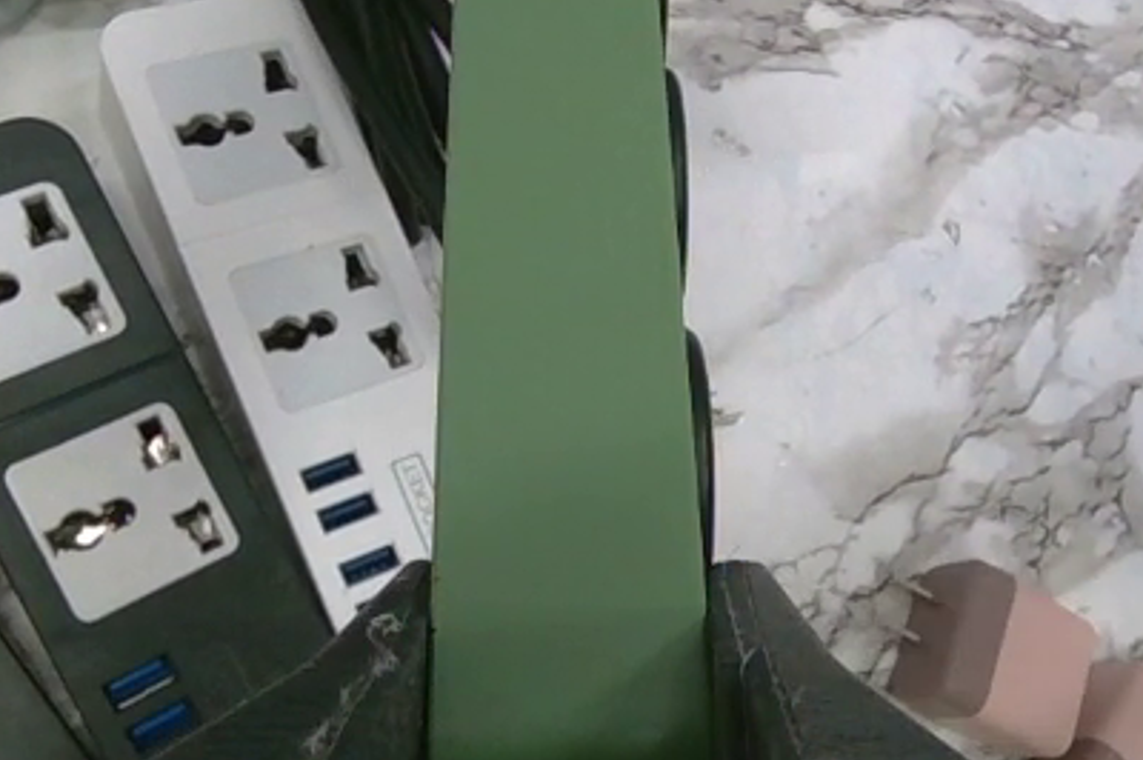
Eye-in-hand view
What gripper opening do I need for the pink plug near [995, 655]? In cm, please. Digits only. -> 4.9
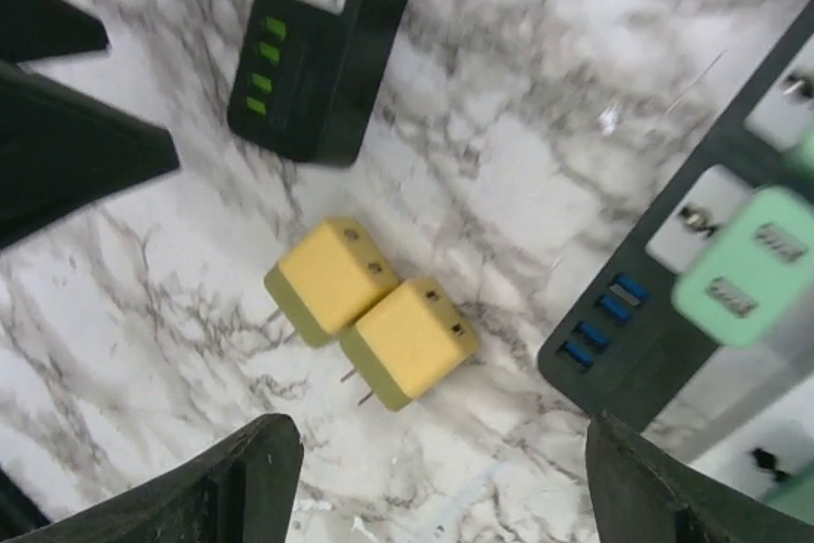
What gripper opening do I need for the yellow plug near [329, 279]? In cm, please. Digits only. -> 5.0
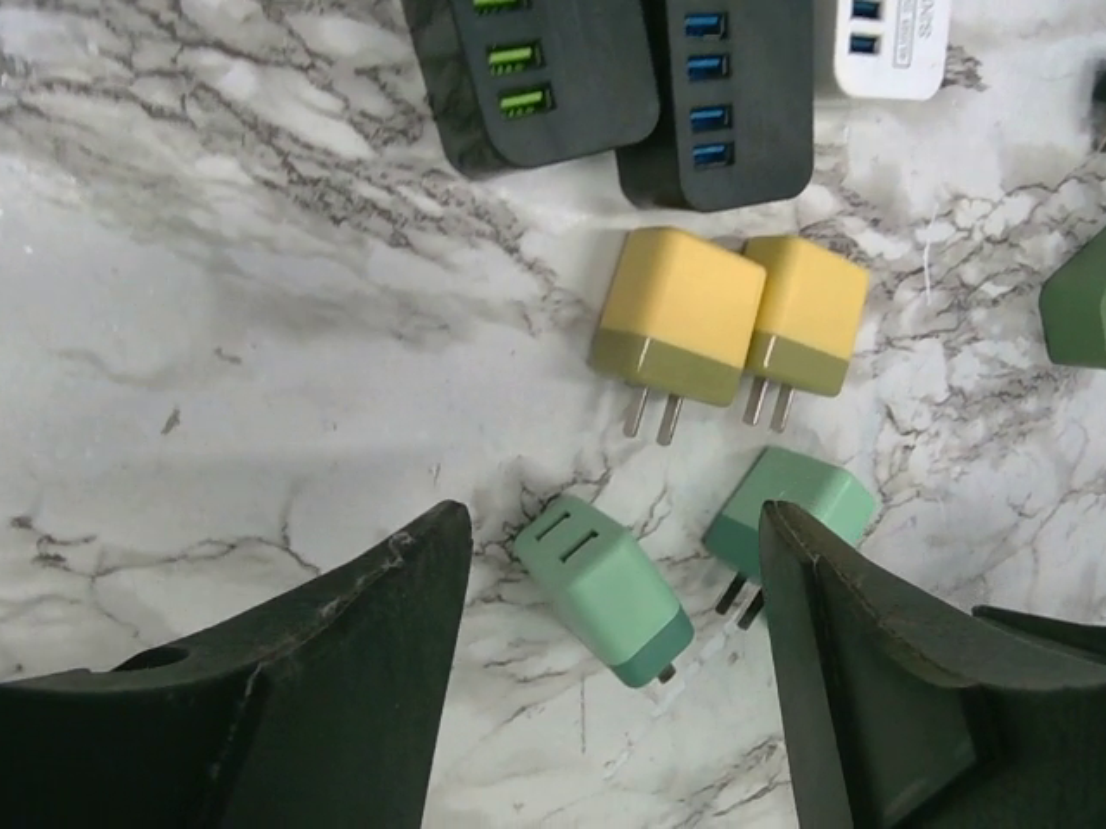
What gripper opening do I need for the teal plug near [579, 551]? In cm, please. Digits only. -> 2.8
